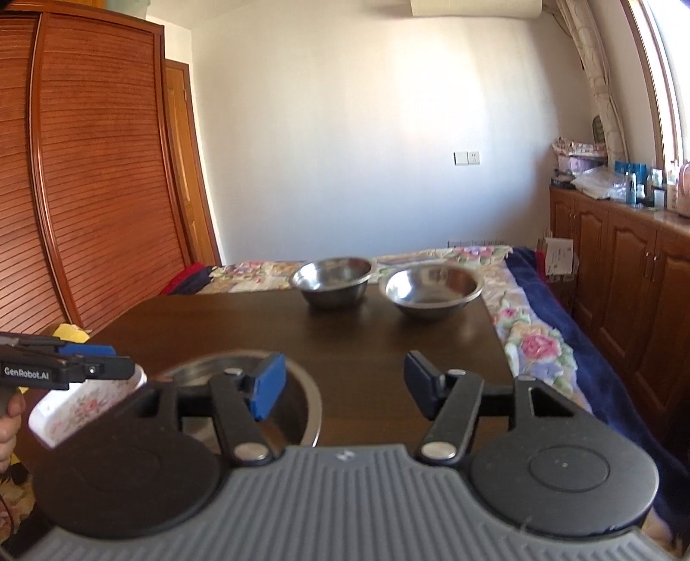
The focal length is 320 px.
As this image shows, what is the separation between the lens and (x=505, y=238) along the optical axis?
2000 millimetres

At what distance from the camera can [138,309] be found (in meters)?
0.569

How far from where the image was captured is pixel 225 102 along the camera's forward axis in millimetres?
2029

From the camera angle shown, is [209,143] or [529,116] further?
[209,143]

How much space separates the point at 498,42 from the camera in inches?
58.71

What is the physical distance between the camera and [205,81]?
198.6cm

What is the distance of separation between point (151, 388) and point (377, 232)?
2.163 metres

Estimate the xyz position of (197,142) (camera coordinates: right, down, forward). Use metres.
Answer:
(-1.199, -1.124, 2.160)

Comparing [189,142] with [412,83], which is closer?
[412,83]

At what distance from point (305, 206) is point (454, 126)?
1175mm

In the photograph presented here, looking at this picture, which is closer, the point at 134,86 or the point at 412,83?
the point at 134,86

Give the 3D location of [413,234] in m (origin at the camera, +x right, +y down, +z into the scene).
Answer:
(0.445, -0.337, 2.139)

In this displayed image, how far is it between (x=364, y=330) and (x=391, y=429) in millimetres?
160

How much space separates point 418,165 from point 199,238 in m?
1.677

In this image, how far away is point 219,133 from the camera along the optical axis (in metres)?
2.130

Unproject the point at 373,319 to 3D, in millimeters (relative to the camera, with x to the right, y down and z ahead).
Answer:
(32, 46, 402)

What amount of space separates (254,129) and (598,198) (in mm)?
2237

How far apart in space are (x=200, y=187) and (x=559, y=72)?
2782mm

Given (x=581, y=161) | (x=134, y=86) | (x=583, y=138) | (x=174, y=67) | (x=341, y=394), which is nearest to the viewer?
(x=341, y=394)

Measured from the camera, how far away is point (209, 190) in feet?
7.619

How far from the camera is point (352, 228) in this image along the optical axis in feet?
7.261

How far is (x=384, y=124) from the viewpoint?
6.244ft

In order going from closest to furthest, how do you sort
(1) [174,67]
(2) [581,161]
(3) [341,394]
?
(3) [341,394] < (2) [581,161] < (1) [174,67]
